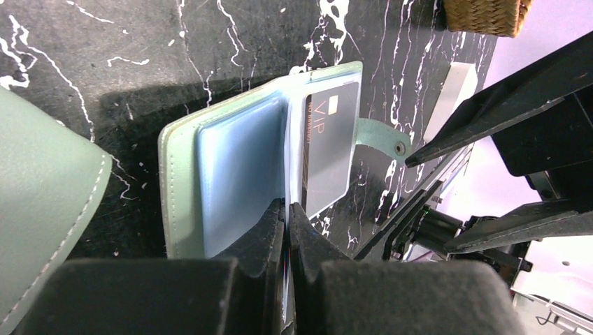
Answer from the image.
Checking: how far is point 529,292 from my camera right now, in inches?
Approx. 14.3 inches.

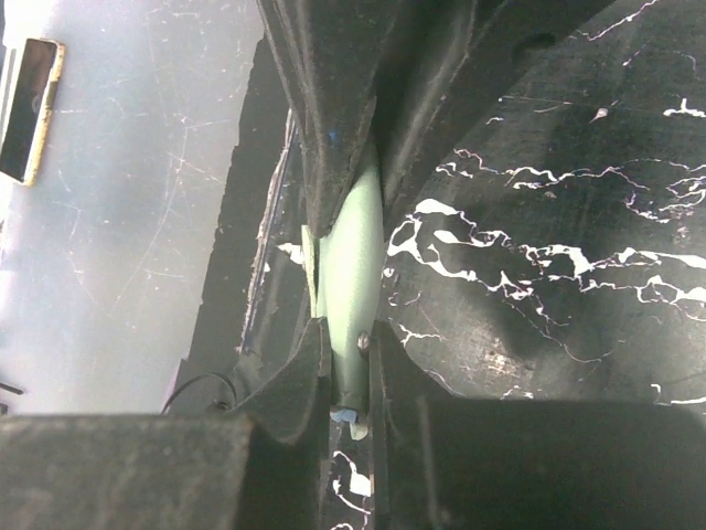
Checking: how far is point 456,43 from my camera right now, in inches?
Approx. 3.5 inches.

